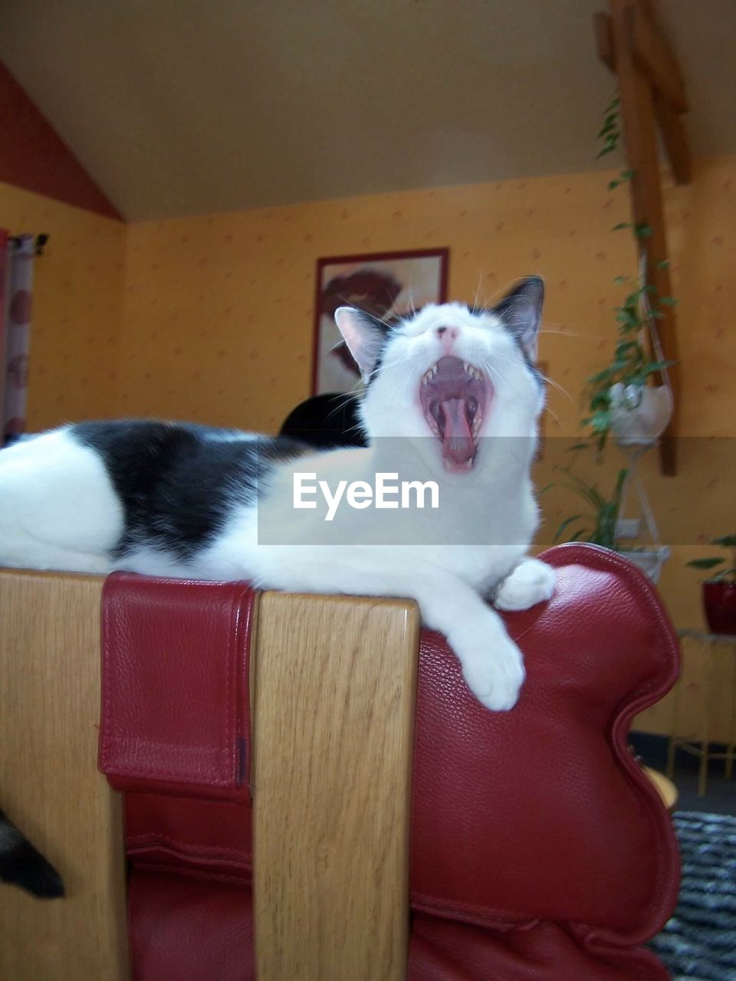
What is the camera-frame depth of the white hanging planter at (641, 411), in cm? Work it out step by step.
Edge pixels: (642, 385), (642, 447)
Real size across the line of sight: about 21.3 cm
Apparent size = 447 - 385 = 62 px
Focal length: about 760 px
Distance = focal length * real size / apparent size = 760 * 21.3 / 62 = 261.1 cm
